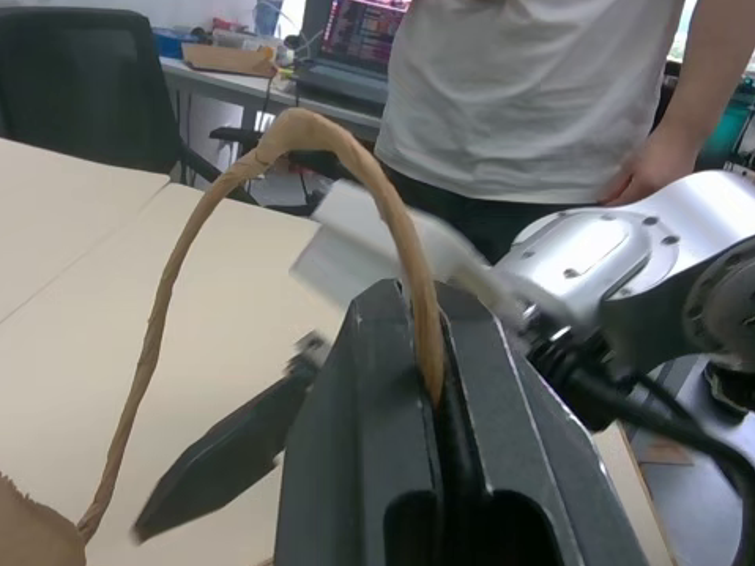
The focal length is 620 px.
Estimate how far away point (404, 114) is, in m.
0.916
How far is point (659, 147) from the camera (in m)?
0.779
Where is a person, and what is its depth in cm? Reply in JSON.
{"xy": [528, 43], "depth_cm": 80.8}
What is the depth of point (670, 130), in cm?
77.8
